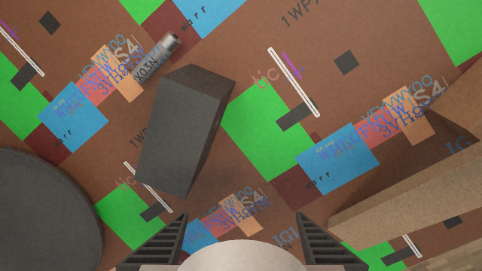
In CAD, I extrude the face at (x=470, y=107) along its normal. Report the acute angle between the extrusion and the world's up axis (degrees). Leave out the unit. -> 90
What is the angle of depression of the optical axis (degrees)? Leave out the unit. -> 68
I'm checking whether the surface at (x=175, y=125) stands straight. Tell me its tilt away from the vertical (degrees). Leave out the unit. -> 90
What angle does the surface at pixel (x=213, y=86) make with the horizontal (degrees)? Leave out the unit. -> 90
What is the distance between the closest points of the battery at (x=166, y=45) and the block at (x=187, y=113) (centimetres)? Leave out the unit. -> 2.0
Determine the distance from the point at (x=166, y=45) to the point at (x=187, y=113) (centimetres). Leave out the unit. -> 9.6
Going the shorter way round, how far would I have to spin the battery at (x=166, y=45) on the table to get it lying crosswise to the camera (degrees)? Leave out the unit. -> 43
